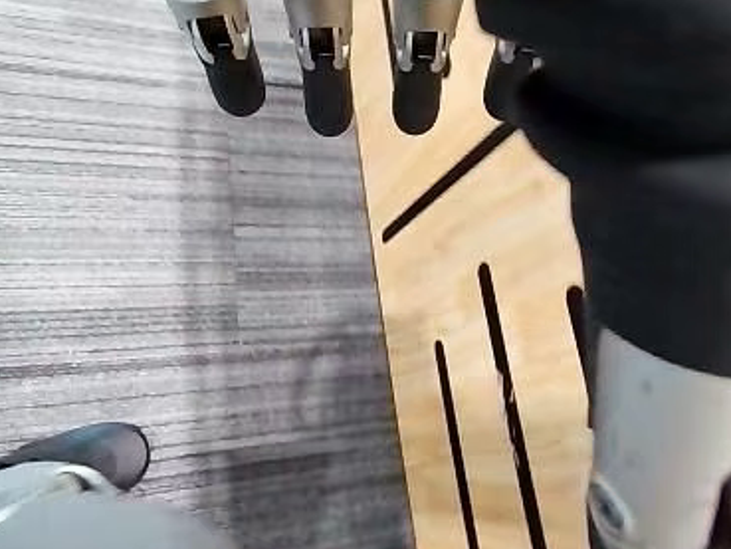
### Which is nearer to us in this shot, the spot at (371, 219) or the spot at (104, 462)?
the spot at (104, 462)

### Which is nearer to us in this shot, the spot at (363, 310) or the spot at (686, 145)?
the spot at (686, 145)

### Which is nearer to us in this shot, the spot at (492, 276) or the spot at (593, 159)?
the spot at (593, 159)

